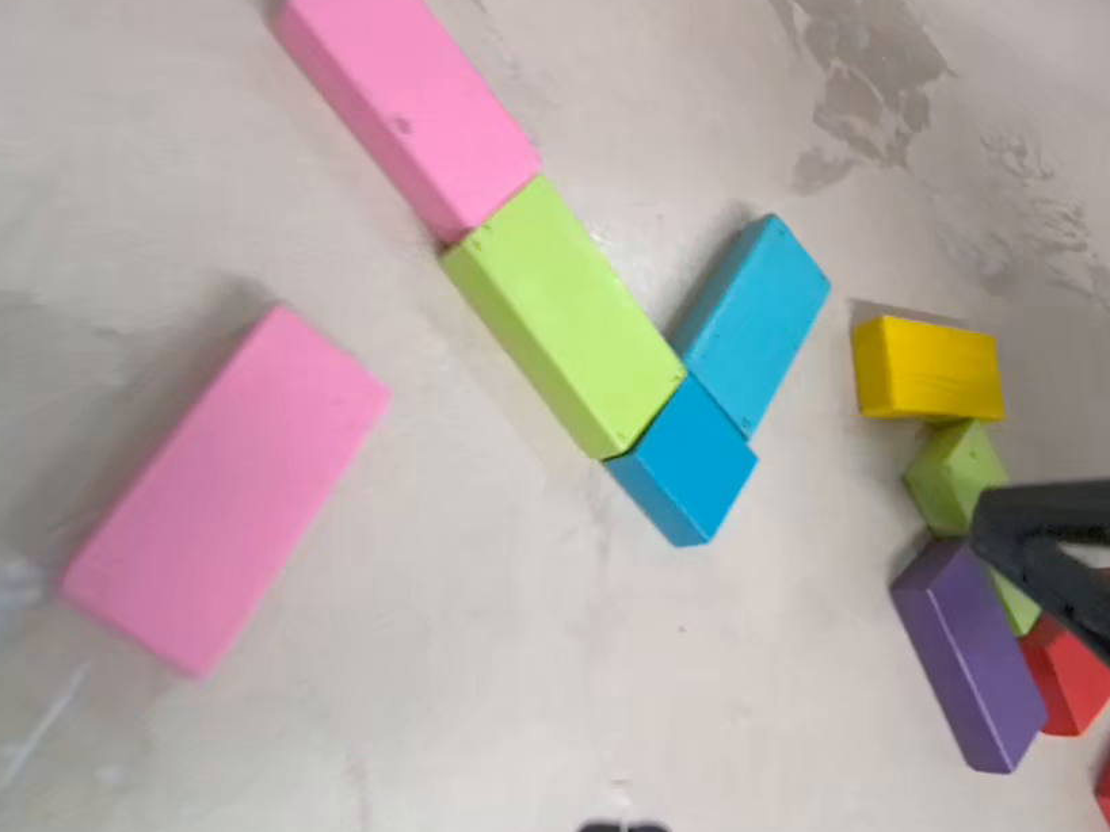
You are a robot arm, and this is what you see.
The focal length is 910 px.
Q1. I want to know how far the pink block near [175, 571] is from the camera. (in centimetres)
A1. 15.3 cm, roughly.

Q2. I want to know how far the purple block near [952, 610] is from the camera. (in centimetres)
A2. 26.7 cm, roughly.

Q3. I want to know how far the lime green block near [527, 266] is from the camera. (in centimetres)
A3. 20.7 cm, roughly.

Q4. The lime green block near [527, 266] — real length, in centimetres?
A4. About 5.8 cm.

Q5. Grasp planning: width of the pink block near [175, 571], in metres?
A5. Approximately 0.028 m.

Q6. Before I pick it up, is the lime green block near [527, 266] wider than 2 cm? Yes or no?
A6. yes

